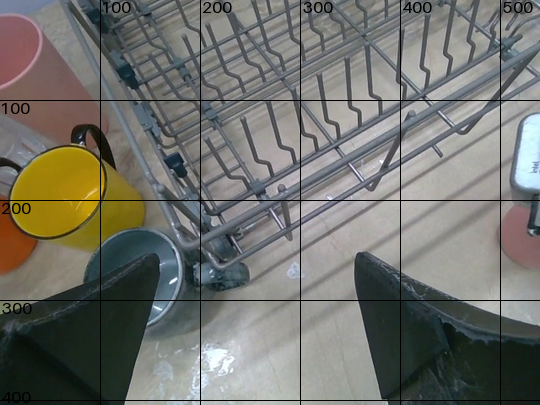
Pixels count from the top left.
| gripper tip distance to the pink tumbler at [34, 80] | 27.5 centimetres. |
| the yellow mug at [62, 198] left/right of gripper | Left. |
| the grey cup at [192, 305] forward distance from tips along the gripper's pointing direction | 4.1 centimetres. |
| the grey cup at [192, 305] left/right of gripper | Left. |
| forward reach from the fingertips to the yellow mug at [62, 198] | 15.2 centimetres. |
